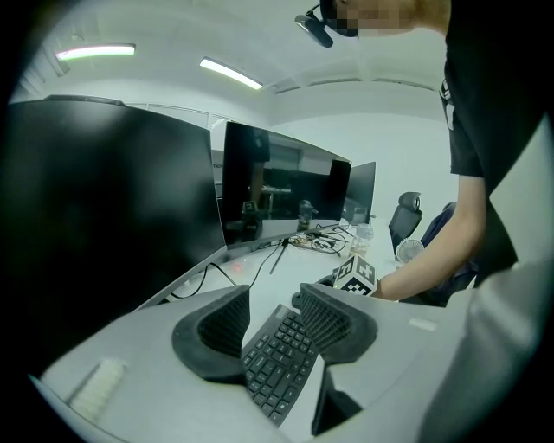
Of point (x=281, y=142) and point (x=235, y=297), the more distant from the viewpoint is point (x=281, y=142).
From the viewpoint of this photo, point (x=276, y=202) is 44 cm away.
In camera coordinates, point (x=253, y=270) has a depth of 46 cm.
